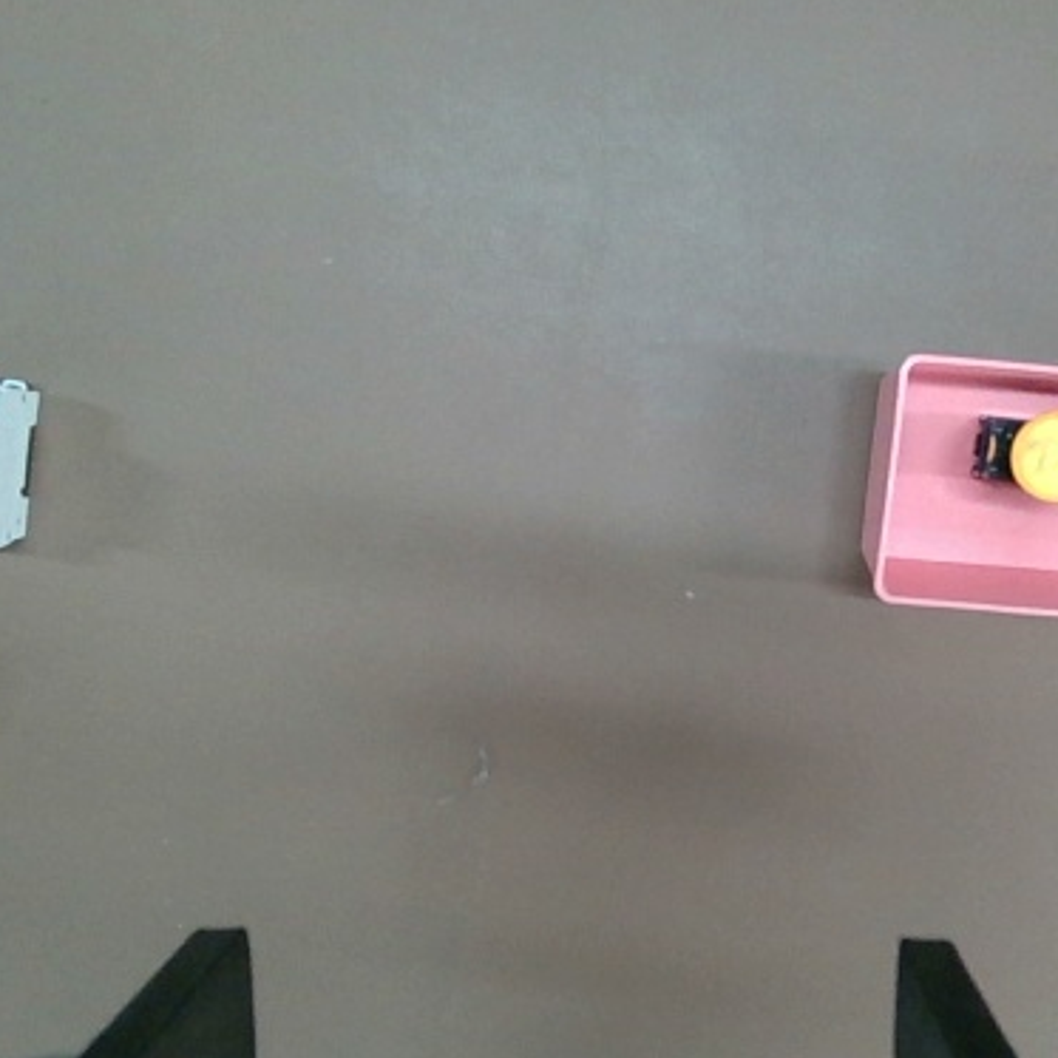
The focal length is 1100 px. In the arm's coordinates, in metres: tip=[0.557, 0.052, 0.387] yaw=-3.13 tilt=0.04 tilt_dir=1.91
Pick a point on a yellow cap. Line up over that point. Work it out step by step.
Yellow cap: pixel (1056, 460)
Spot straight below the gripper: (617, 564)
Gap right in the picture ≈ 0.189 m
Gap up in the picture ≈ 0.056 m
Picture right, in the arm's axes = (cos(yaw), sin(yaw)) = (cos(-3.13), sin(-3.13)) = (-1.000, -0.012)
Picture up, in the arm's axes = (-sin(yaw), cos(yaw)) = (0.012, -1.000)
Move = gap right × picture right + gap up × picture up = 0.189 × (-1.000, -0.012) + 0.056 × (0.012, -1.000) = (-0.188, -0.058) m
Target = tip + move = (0.557, 0.052) + (-0.188, -0.058) = (0.369, -0.006) m
Length of the move = √((-0.188)² + (-0.058)²) = 0.197 m
Lined up before moving (within 0.02 m)? 0.197 ≥ 0.02, so no
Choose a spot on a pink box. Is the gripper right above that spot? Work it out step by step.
Pink box: pixel (954, 540)
Spot straight below the gripper: (617, 564)
Gap right in the picture ≈ 0.170 m
Gap up in the picture ≈ 0.011 m
Picture right, in the arm's axes = (cos(yaw), sin(yaw)) = (cos(-3.13), sin(-3.13)) = (-1.000, -0.012)
Picture up, in the arm's axes = (-sin(yaw), cos(yaw)) = (0.012, -1.000)
Move = gap right × picture right + gap up × picture up = 0.170 × (-1.000, -0.012) + 0.011 × (0.012, -1.000) = (-0.170, -0.013) m
Target = tip + move = (0.557, 0.052) + (-0.170, -0.013) = (0.387, 0.039) m
Length of the move = √((-0.170)² + (-0.013)²) = 0.170 m
Lined up (within 0.02 m)? 0.170 ≥ 0.02, so no
